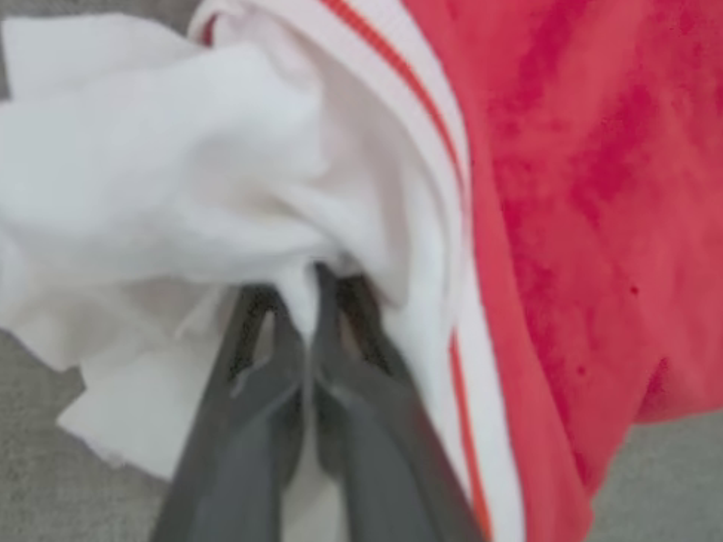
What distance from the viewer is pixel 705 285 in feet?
0.484

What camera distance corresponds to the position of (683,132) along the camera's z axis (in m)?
0.145

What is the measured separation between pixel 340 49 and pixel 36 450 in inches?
3.20

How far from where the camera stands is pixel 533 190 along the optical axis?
0.132 m

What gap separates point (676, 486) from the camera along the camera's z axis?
0.191 m

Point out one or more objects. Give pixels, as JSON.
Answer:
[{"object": "crumpled white sleeve", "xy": [149, 146]}]

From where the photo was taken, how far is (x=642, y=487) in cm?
18.6

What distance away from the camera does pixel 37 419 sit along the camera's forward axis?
116mm

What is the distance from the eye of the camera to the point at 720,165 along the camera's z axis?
0.489 feet

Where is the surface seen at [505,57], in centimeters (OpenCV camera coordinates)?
(2.6, -3.8, 12.9)

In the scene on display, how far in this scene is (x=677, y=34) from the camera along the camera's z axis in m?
0.145

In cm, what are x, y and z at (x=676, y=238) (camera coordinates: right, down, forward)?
(6.0, -0.7, 14.4)
